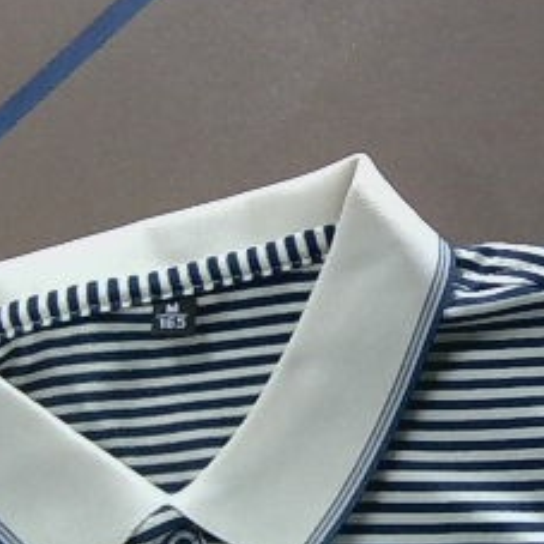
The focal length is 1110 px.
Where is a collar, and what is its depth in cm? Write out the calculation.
Pixel: (51, 497)
Opposite edges: (136, 224), (229, 542)
Apparent size = √((229 - 136)² + (542 - 224)²) = 331 px
True size ≈ 10.7 cm
Depth = focal length × true size / apparent size = 1110 × 10.7 / 331 = 35.9 cm
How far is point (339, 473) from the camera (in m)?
0.323
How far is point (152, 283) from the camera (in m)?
0.349
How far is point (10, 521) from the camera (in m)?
0.341
